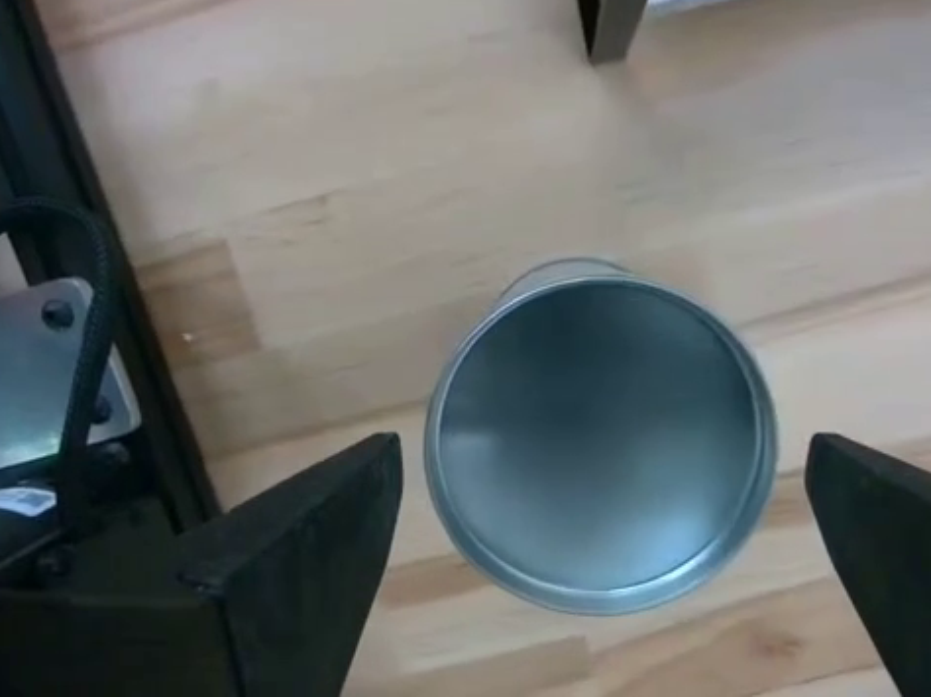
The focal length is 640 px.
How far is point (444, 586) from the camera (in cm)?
24.4
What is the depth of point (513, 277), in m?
0.22
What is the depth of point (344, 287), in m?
0.22
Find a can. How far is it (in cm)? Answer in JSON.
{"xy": [600, 458], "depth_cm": 12.7}
